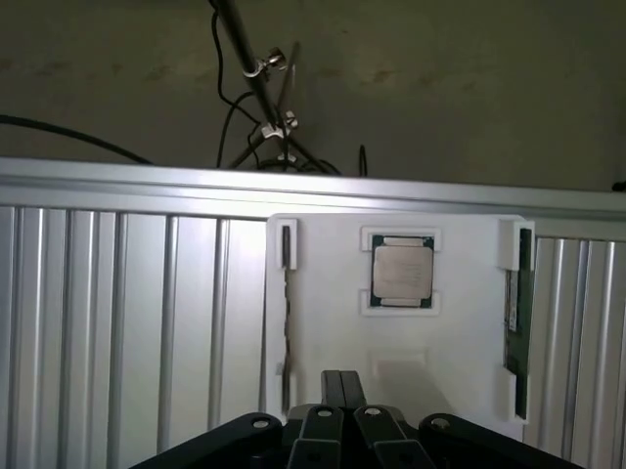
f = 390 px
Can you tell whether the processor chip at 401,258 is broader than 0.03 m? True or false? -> True
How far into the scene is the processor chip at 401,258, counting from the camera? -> That's 277 mm.
